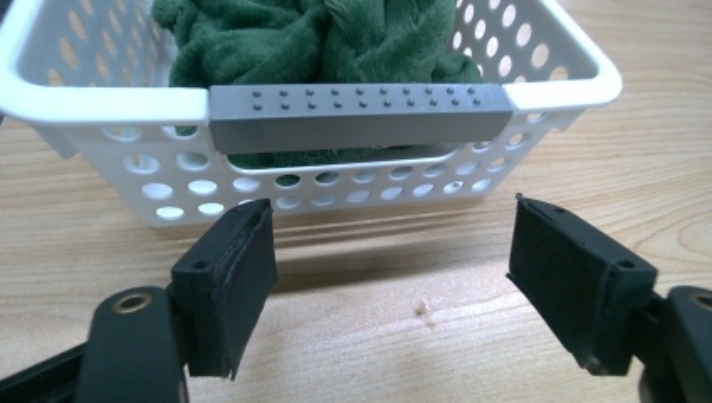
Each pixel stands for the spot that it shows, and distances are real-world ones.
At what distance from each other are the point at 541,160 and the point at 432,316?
11.4cm

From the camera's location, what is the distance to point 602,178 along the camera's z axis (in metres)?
0.20

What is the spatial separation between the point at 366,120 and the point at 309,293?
7.7 cm

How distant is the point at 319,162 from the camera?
0.443 feet

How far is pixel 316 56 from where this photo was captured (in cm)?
14.1

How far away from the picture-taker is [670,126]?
0.23 metres

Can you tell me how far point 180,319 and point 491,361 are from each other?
0.11 m

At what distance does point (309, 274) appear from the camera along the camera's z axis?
145mm

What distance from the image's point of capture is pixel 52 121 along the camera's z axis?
3.07 inches

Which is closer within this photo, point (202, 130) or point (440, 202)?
point (202, 130)

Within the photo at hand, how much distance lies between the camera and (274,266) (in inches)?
3.89

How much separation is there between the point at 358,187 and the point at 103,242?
0.10 meters

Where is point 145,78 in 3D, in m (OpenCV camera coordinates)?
(-0.095, -0.056, 0.163)

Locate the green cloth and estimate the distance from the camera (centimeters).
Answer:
(319, 39), 13.9 centimeters

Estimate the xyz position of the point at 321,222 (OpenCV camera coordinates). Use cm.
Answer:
(-1.5, 0.9, 15.8)

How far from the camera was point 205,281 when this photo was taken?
65 mm

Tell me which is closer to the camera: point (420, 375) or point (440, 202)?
point (420, 375)
